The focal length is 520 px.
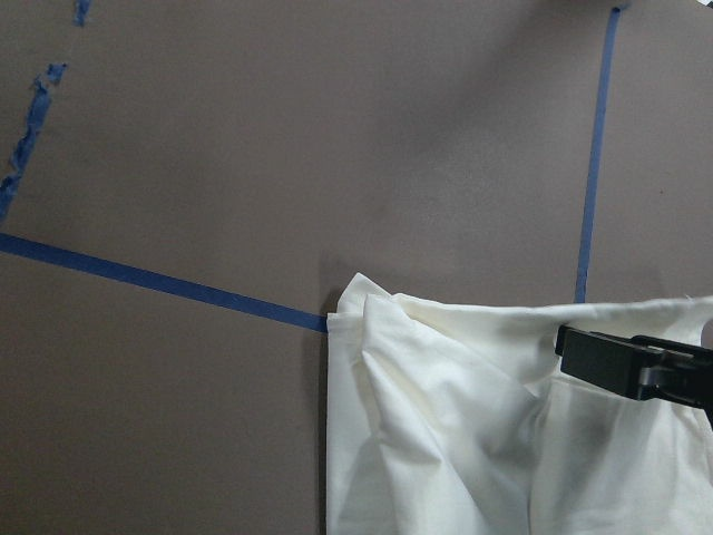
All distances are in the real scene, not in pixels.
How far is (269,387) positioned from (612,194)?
0.324 m

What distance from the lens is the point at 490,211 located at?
0.397 meters

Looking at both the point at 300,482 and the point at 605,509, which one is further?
the point at 605,509

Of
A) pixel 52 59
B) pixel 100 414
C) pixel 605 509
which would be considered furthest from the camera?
pixel 605 509

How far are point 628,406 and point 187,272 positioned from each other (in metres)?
0.334

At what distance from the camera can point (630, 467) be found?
0.388 m

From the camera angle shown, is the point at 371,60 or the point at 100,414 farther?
the point at 371,60

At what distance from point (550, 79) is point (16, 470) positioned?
46.7cm

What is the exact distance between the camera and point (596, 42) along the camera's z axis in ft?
1.509

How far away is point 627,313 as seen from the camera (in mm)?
415

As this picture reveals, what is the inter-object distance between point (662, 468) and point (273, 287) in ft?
1.070

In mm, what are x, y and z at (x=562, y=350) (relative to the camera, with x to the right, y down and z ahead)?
(144, 56, 365)

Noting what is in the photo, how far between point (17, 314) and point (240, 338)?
12.4 centimetres

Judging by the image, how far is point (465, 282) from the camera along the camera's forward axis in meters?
0.380

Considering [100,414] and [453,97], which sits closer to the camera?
[100,414]

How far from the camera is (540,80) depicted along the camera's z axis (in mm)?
433

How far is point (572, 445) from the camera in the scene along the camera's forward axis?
1.239ft

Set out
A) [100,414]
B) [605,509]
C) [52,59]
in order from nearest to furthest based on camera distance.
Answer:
[100,414]
[52,59]
[605,509]

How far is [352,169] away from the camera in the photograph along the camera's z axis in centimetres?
36.7

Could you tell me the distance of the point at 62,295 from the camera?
29.9cm

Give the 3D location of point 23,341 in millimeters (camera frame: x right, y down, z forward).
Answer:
(-186, 40, 289)

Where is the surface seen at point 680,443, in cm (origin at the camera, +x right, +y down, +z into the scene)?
(25.3, 13.5, 40.3)

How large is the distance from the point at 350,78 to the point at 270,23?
0.220 ft
